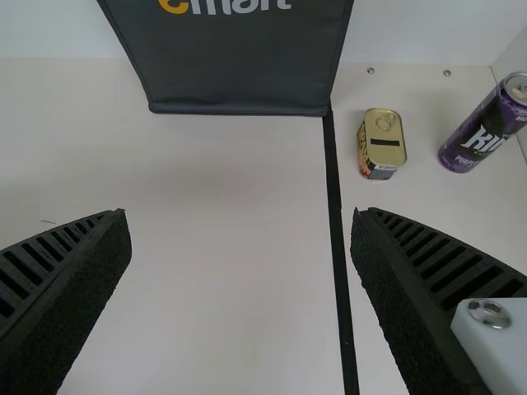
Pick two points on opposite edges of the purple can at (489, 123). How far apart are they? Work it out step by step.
Physical size ≈ 5.5 cm
Endpoints: (474, 109), (507, 139)
Size in pixels = sqrt((507 - 474)^2 + (139 - 109)^2) = 45 px
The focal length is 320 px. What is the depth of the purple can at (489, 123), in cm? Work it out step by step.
Distance from the camera = focal length * physical size / size in pixels = 320 * 5.5 / 45 = 39.1 cm
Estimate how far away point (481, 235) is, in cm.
46.1
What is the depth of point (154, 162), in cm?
50.3
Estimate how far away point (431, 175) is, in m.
0.502
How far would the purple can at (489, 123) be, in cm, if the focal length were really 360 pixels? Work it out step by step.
Distance from the camera = focal length * physical size / size in pixels = 360 * 5.5 / 45 = 44.0 cm
